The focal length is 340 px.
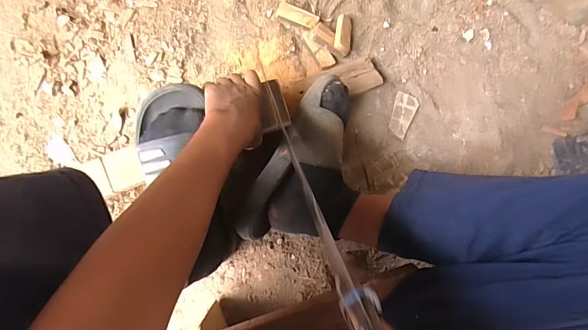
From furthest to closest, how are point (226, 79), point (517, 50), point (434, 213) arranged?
point (517, 50) > point (226, 79) > point (434, 213)

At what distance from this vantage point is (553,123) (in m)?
0.59

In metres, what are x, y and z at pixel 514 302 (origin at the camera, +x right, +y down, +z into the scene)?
(0.211, 0.132, 0.312)

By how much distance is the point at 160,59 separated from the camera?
559 millimetres

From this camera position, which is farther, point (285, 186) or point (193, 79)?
point (193, 79)

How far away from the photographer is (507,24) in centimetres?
58.9

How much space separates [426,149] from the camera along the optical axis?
591 millimetres

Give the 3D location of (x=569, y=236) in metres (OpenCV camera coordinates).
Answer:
(0.258, 0.067, 0.302)

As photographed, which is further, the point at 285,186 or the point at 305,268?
the point at 305,268

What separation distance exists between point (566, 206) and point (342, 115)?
287mm

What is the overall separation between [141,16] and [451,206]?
1.804 ft

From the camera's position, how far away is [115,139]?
0.57 m

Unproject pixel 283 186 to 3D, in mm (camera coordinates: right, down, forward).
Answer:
(-13, 31, 481)

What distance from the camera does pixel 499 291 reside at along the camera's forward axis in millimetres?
321

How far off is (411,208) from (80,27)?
1.924ft

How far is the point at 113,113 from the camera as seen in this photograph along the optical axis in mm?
558

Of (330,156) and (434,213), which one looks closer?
(434,213)

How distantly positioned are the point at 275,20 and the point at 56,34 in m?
0.35

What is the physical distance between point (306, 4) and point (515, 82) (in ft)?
1.31

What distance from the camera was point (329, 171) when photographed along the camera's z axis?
46.6cm

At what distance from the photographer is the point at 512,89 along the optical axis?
59.3cm

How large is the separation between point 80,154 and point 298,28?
0.42 meters

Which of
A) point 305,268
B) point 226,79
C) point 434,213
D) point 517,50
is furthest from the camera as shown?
point 517,50
